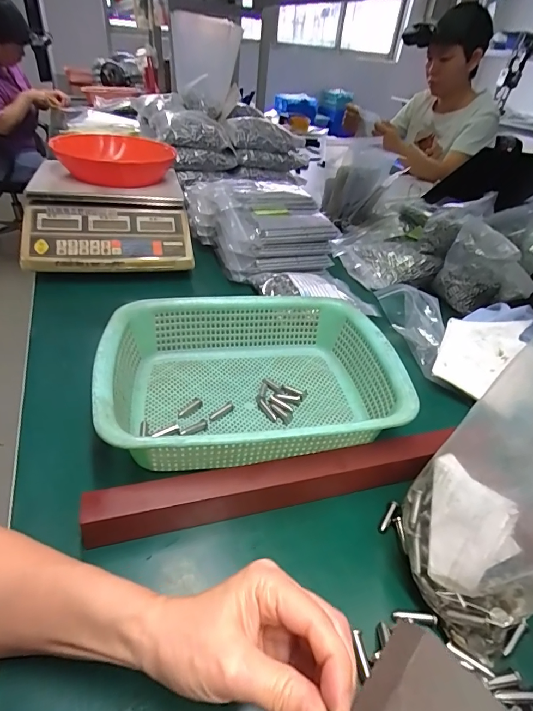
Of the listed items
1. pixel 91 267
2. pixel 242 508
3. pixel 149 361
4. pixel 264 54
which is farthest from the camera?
pixel 264 54

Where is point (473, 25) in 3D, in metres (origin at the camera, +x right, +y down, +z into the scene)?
(0.560, -0.889, 1.056)

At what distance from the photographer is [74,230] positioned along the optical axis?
60.6cm

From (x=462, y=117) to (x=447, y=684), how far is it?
1484mm

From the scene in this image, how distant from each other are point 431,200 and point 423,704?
2.891ft

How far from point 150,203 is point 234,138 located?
395mm

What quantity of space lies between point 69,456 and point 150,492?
11.3cm

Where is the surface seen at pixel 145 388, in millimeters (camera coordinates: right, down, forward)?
(-137, 37, 441)

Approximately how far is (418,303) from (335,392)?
201mm

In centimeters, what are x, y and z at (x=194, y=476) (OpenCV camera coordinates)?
(-6.1, 10.2, 33.1)

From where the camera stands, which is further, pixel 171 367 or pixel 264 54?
pixel 264 54

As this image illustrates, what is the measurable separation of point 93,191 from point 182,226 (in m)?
0.149

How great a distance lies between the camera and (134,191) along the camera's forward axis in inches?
26.30

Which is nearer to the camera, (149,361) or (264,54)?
(149,361)

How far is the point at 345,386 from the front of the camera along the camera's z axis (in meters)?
0.479

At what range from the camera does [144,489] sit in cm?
30.9

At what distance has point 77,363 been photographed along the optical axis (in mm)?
466

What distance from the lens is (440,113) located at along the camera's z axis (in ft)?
4.182

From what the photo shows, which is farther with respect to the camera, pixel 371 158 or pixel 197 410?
pixel 371 158

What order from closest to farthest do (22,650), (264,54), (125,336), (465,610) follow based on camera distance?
(22,650)
(465,610)
(125,336)
(264,54)

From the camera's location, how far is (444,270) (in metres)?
0.686

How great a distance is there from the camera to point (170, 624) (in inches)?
8.13

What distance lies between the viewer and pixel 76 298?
62.1 cm
